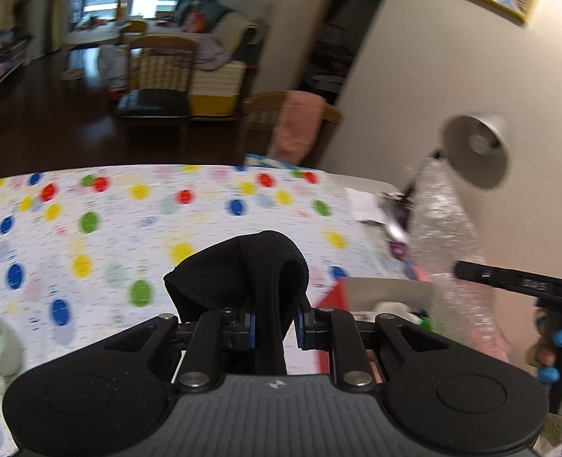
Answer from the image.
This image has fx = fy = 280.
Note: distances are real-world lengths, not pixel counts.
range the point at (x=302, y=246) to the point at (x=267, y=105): 0.650 meters
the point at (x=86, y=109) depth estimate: 1.784 meters
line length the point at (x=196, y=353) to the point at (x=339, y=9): 4.304 meters
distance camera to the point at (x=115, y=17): 2.650 meters
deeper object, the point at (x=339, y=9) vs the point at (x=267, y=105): the point at (x=339, y=9)
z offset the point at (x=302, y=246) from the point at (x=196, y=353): 0.473 meters
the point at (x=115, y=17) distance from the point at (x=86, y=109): 2.391 meters
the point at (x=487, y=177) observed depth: 0.374 meters
